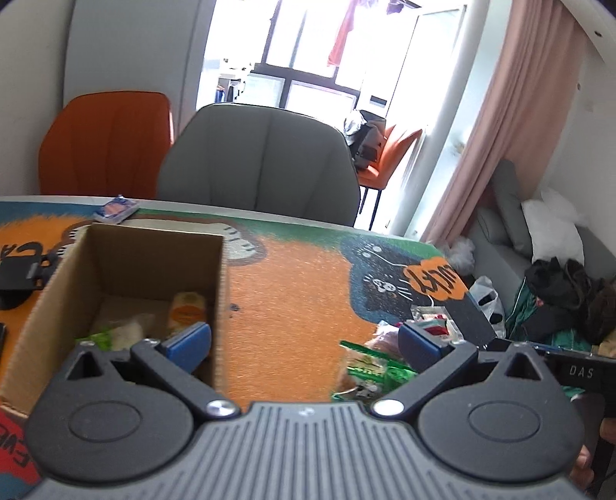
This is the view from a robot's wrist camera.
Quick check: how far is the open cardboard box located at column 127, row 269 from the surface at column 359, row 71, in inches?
125.1 inches.
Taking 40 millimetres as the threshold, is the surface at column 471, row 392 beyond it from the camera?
Yes.
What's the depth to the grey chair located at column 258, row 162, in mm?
656 millimetres.
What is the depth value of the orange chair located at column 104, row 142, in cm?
63.7 centimetres.
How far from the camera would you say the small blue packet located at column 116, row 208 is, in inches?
15.5 inches.
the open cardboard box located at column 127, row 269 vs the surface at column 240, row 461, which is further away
The open cardboard box located at column 127, row 269.
